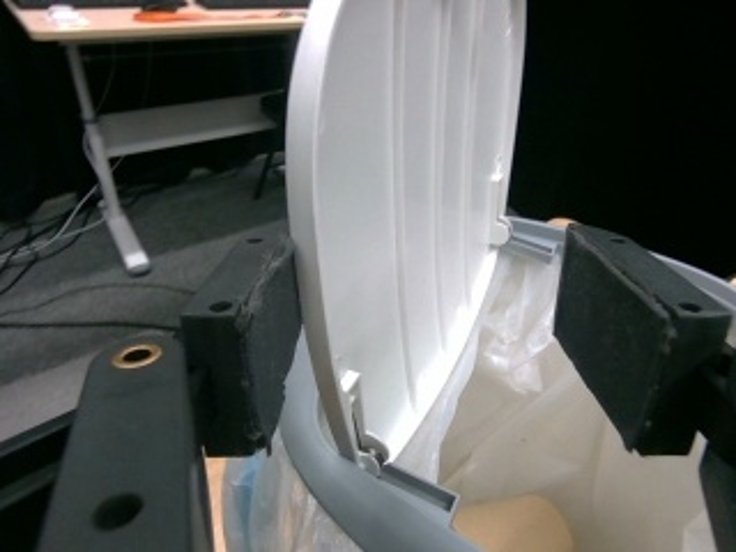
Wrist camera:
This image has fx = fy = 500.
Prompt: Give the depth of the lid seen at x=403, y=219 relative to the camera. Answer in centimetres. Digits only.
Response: 15

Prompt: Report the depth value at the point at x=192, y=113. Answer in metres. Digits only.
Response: 1.94

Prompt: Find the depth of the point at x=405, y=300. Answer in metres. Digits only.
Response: 0.16

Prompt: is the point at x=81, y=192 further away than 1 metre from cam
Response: Yes.

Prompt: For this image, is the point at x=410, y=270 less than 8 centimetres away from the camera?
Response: No.

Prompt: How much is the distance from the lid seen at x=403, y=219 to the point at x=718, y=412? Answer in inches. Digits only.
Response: 4

